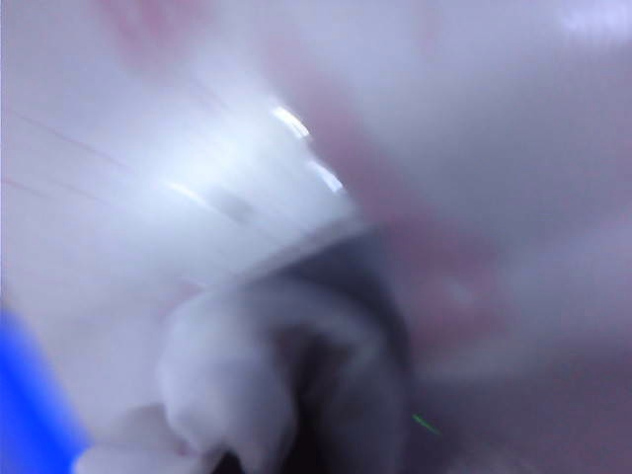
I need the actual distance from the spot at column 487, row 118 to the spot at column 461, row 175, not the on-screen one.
About 1.2 centimeters apart.
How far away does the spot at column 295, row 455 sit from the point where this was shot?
Roughly 8.1 centimeters from the viewpoint.
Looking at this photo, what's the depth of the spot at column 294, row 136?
10.2 centimeters, roughly.
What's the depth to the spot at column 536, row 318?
Close to 9.3 centimeters.
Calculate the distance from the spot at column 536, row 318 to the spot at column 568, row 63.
Estimated: 4.9 centimeters.
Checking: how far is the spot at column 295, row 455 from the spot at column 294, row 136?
About 6.5 centimeters apart.
